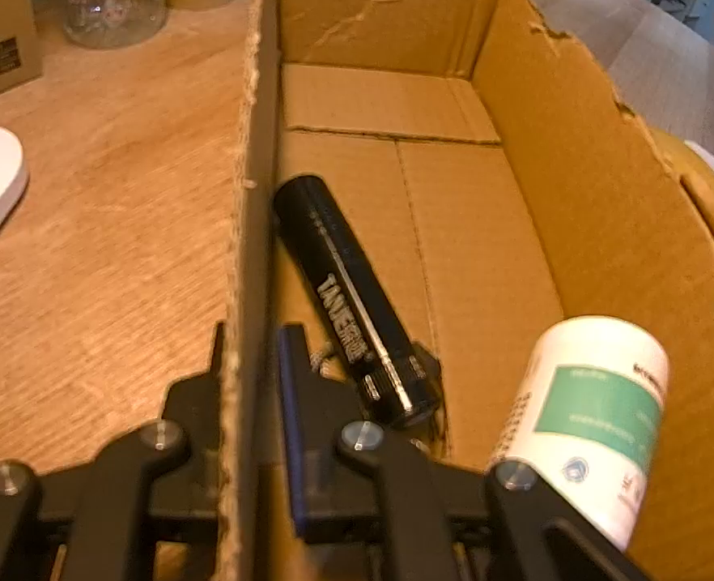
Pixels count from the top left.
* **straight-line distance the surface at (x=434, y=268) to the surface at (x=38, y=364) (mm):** 135
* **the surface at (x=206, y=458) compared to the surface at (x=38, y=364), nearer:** surface at (x=206, y=458)
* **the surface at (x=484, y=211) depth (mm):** 197
